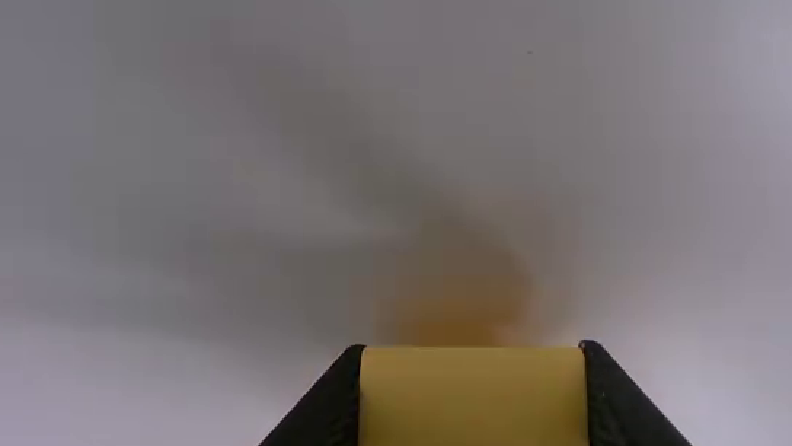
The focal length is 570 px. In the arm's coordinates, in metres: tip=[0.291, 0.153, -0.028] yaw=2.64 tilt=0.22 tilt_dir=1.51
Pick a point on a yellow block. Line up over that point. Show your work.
Yellow block: pixel (463, 427)
Where the gripper would land: (471, 375)
Offset right in the picture ≈ -0.003 m
Offset up in the picture ≈ 0.007 m (measured parallel to the ground, though from here the point appears below the landing spot)
Picture right, in the arm's axes = (cos(yaw), sin(yaw)) = (cos(2.64), sin(2.64)) = (-0.877, 0.481)
Picture up, in the arm's axes = (-sin(yaw), cos(yaw)) = (-0.481, -0.877)
Move = offset right × picture right + offset up × picture up = -0.003 × (-0.877, 0.481) + 0.007 × (-0.481, -0.877) = (-0.001, -0.008) m
New position = tip + move = (0.291, 0.153) + (-0.001, -0.008) = (0.290, 0.145) m
Distance to move = √((-0.001)² + (-0.008)²) = 0.008 m
Lined up before the move (within 0.02 m)? 0.008 < 0.02, so yes
